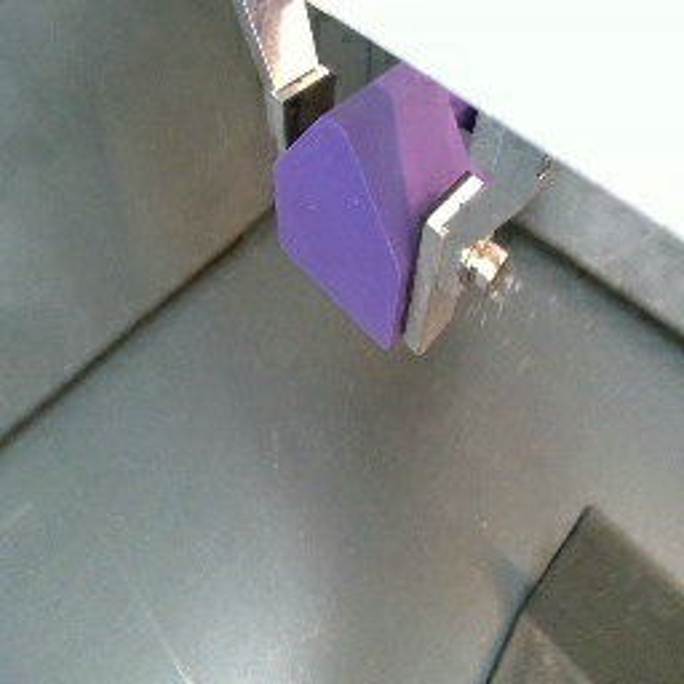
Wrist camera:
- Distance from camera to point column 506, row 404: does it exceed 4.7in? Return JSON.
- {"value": true}
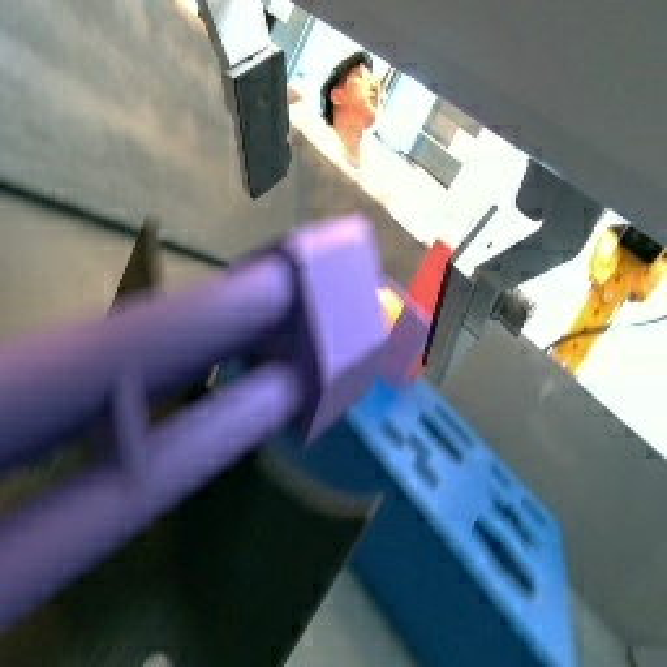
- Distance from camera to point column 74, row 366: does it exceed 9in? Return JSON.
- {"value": false}
